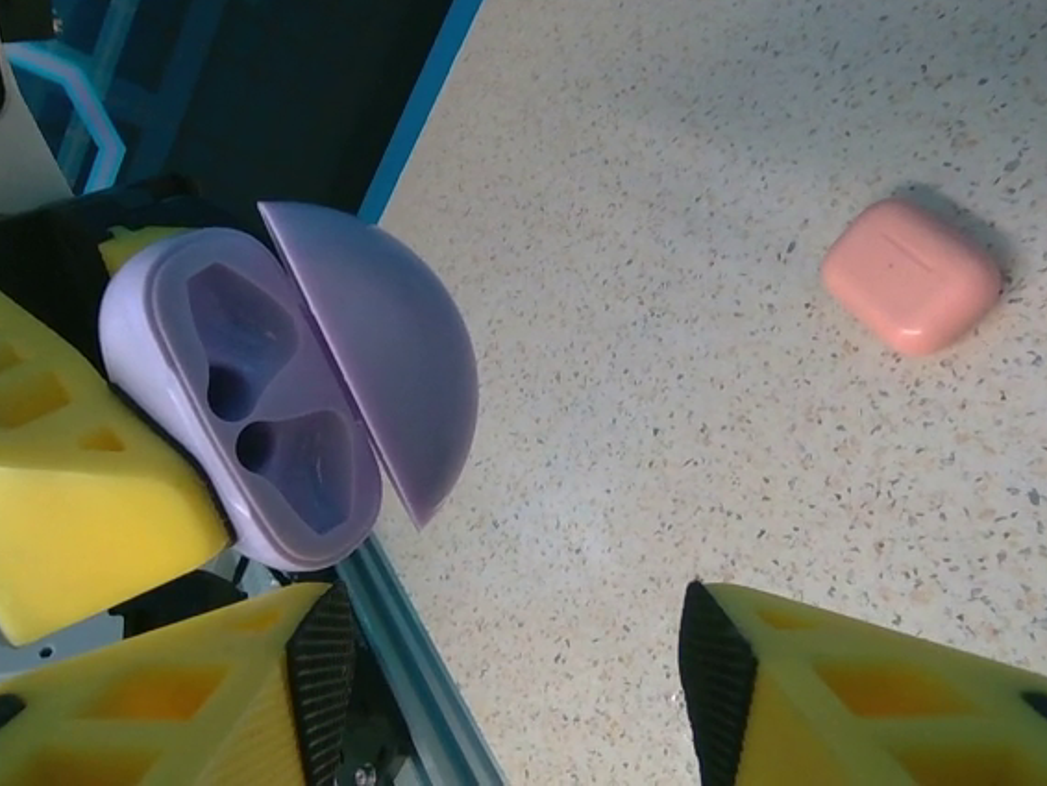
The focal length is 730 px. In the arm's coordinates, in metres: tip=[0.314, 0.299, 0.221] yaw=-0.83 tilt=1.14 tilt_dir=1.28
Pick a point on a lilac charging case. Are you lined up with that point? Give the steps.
Lilac charging case: at (261, 417)
Going straight down, the gripper lands at: (1027, 651)
Error right in the image ≈ -0.012 m
Error up in the image ≈ 0.023 m
Image right, in the arm's axes = (cos(yaw), sin(yaw)) = (cos(-0.83), sin(-0.83)) = (0.675, -0.738)
Image up, in the arm's axes = (-sin(yaw), cos(yaw)) = (0.738, 0.675)
Move = error right × image right + error up × image up = -0.012 × (0.675, -0.738) + 0.023 × (0.738, 0.675) = (0.009, 0.024) m
Goal = tip + move = (0.314, 0.299) + (0.009, 0.024) = (0.323, 0.323) m
Length of the move = √(0.009² + 0.024²) = 0.026 m
Lined up (within 0.02 m)? 0.026 ≥ 0.02, so no
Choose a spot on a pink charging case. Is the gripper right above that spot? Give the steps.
Pink charging case: at (911, 274)
Going straight down, the gripper lands at: (1027, 651)
Error right in the image ≈ 0.004 m
Error up in the image ≈ 0.123 m
Image right, in the arm's axes = (cos(yaw), sin(yaw)) = (cos(-0.83), sin(-0.83)) = (0.675, -0.738)
Image up, in the arm's axes = (-sin(yaw), cos(yaw)) = (0.738, 0.675)
Move = error right × image right + error up × image up = 0.004 × (0.675, -0.738) + 0.123 × (0.738, 0.675) = (0.093, 0.080) m
Goal = tip + move = (0.314, 0.299) + (0.093, 0.080) = (0.407, 0.379) m
Length of the move = √(0.093² + 0.080²) = 0.123 m
Lined up (within 0.02 m)? 0.123 ≥ 0.02, so no
